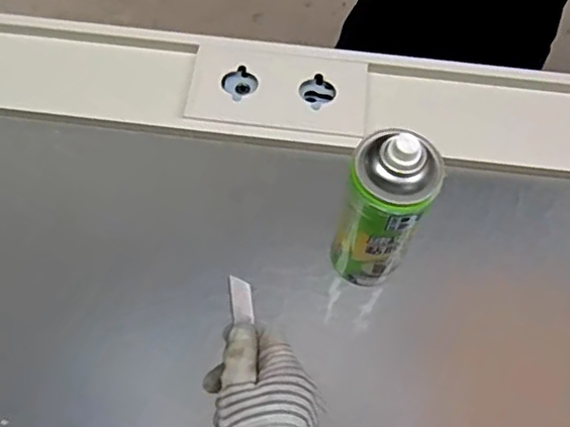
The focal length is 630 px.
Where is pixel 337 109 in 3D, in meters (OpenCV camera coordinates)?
(0.053, -0.107, 0.647)

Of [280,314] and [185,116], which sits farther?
[185,116]

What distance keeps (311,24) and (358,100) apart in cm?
147.2

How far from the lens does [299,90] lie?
65.7cm

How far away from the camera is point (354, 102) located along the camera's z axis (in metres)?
0.650

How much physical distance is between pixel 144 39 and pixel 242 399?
0.402 meters

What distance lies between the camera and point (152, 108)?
0.845 meters

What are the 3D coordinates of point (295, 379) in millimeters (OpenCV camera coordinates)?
(8, 122, 468)

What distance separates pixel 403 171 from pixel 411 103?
235 mm

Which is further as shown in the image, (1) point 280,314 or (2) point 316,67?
(2) point 316,67

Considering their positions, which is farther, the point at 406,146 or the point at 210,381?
the point at 210,381

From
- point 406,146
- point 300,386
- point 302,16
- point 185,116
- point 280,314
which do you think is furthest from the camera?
point 302,16

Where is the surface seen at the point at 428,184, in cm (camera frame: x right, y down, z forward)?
(10.0, -2.1, 44.2)

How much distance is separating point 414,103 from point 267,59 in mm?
162

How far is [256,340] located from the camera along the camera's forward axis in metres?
0.489

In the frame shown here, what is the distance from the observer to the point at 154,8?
203.6 centimetres

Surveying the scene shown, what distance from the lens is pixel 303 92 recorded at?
25.85 inches

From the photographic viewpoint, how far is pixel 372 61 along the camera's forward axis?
0.675 m

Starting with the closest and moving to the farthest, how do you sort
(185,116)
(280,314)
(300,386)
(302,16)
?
(300,386) → (280,314) → (185,116) → (302,16)

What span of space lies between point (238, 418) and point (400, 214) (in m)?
0.185

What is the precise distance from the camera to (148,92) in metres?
0.838

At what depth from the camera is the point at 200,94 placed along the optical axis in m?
0.650
